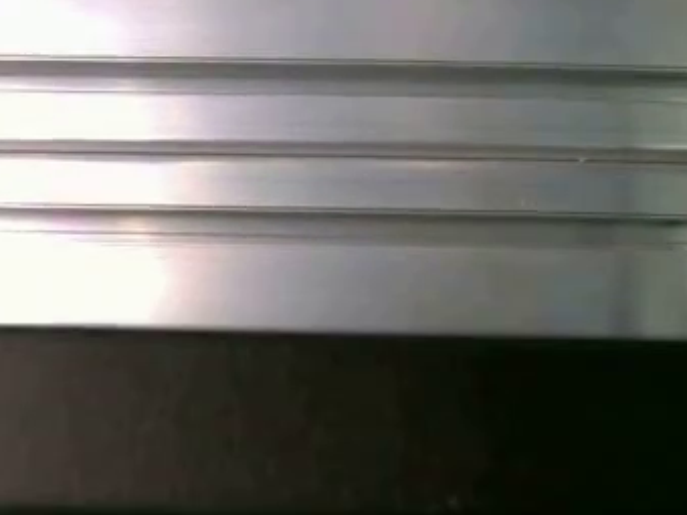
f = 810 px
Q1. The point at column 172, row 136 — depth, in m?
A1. 0.227 meters.

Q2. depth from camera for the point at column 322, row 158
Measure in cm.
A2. 22.3 centimeters.

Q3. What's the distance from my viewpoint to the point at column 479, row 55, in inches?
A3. 8.5 inches.

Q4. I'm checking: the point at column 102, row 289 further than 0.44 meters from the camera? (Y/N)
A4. N.

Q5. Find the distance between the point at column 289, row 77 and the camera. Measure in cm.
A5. 22.3 centimeters.

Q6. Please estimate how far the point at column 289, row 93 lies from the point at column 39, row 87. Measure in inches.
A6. 2.7 inches.

